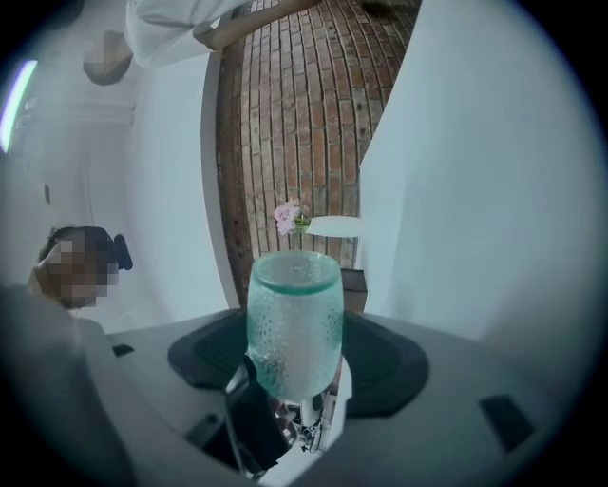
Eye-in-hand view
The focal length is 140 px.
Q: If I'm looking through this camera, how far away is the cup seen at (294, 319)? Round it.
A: approx. 0.07 m
